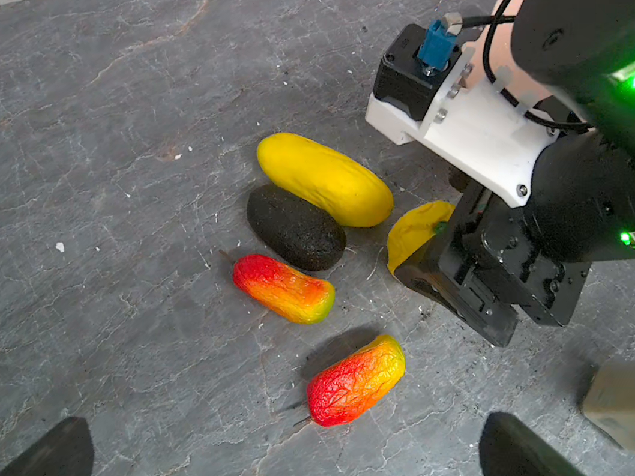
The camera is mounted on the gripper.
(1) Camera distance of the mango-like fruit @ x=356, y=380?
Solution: That's 11.1 in.
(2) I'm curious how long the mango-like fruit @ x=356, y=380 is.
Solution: About 3.1 in.
